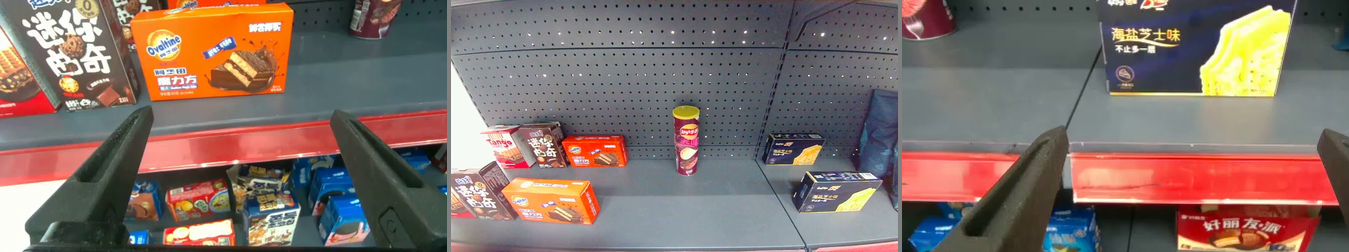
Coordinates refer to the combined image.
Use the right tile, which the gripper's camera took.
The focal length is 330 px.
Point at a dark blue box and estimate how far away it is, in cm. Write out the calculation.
Position in the image: (1195, 33)
Edge pixels: (1099, 30), (1291, 32)
Apparent span = sqrt((1291 - 1099)**2 + (32 - 30)**2) = 192 px
True span ~ 17.0 cm
Distance from the camera = focal length * true span / apparent span = 330 * 17.0 / 192 = 29.2 cm
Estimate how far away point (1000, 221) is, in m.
0.08
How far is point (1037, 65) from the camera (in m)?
0.38
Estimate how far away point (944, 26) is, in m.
0.43
